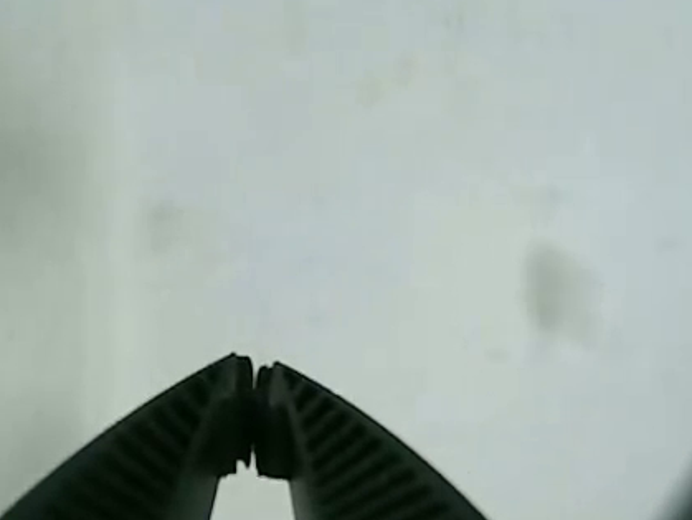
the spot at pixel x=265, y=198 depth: 7.5 in.
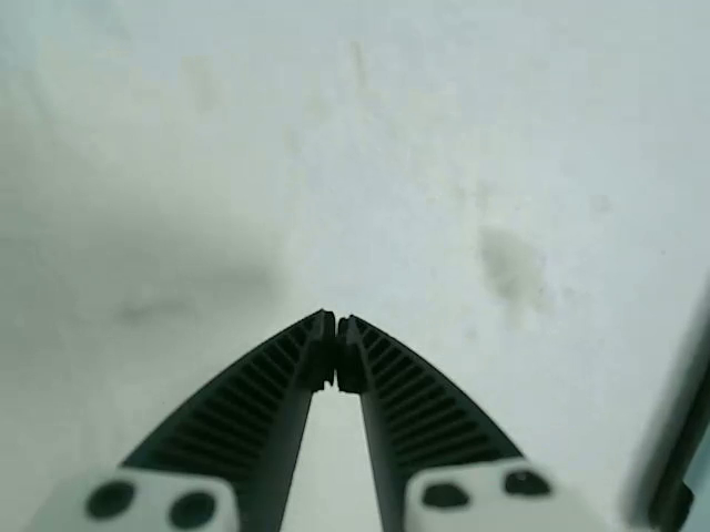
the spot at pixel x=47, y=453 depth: 5.6 in.
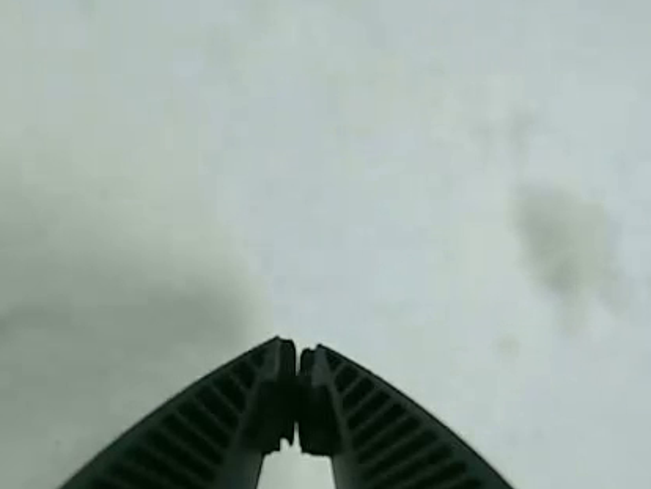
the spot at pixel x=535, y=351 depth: 6.2 in.
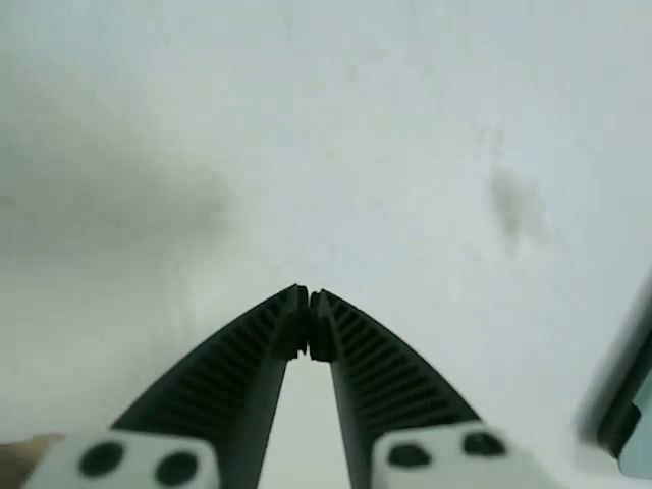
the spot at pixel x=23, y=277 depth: 5.9 in.
